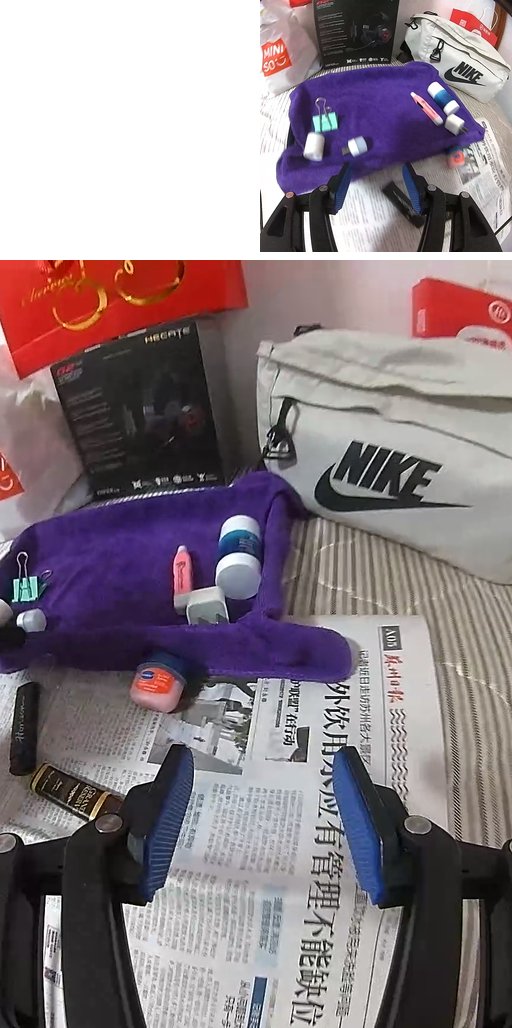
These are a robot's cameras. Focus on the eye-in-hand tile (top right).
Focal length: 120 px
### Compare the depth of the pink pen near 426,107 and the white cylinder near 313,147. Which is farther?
The pink pen.

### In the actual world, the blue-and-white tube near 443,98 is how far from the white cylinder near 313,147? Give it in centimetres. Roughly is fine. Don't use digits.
Twenty-five centimetres.

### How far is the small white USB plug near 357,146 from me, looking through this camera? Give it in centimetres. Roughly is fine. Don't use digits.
Fifteen centimetres.

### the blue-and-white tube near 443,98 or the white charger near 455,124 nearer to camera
The white charger.

